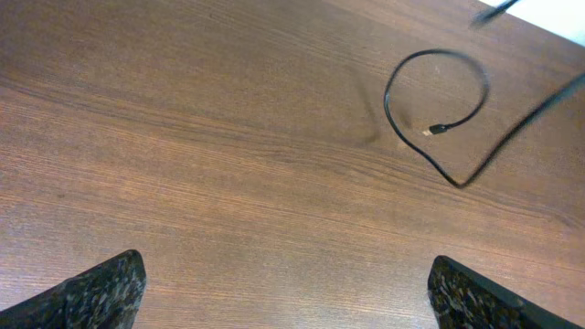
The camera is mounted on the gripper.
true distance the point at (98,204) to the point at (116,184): 2.7 cm.
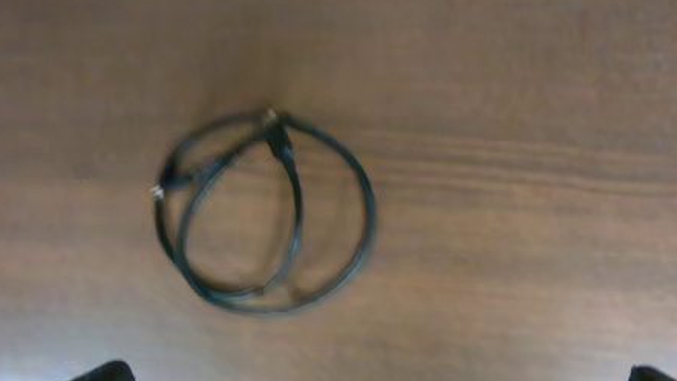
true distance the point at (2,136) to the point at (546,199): 41.4 cm.
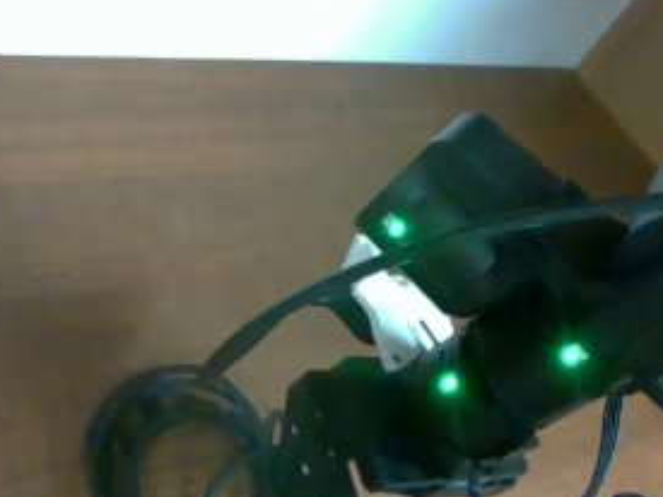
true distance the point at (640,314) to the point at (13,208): 44.5 cm.
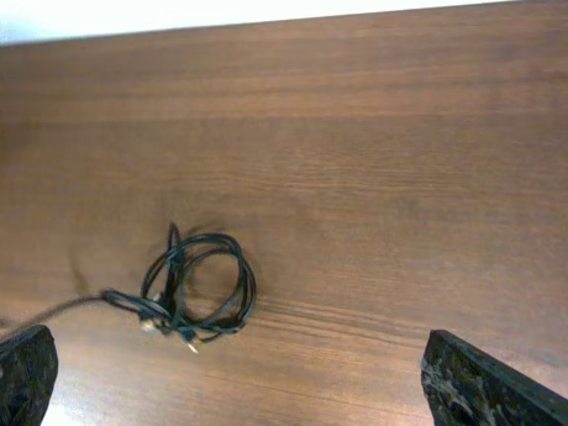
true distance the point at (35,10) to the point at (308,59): 41.7 cm.
